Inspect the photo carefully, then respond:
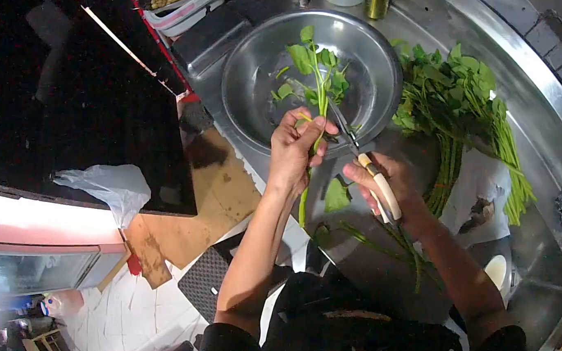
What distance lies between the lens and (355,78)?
59.7 cm

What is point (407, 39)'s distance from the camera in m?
0.598

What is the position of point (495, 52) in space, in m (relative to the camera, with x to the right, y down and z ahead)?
(0.521, -0.324, 0.403)

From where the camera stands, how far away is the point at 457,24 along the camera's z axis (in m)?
0.450

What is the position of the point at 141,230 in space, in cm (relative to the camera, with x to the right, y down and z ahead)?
(-92.3, 34.1, 142.5)

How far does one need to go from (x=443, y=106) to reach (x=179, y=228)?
146.4 cm

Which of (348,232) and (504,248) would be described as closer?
(348,232)

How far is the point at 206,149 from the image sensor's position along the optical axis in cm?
146.9

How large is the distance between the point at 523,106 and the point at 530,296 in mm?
937

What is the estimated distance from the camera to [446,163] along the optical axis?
45.7 centimetres

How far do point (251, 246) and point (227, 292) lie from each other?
0.087m

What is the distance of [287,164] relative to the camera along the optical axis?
31.9 centimetres

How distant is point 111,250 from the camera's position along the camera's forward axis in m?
1.444

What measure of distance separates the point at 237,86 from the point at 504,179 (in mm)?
671

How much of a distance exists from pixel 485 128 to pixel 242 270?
1.949ft

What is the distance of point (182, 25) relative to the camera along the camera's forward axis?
0.754m

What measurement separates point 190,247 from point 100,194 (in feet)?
2.683

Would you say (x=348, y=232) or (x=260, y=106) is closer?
(x=348, y=232)

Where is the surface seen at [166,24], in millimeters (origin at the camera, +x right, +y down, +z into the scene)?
(-464, -563, 765)

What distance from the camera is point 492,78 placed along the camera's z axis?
1.506 feet
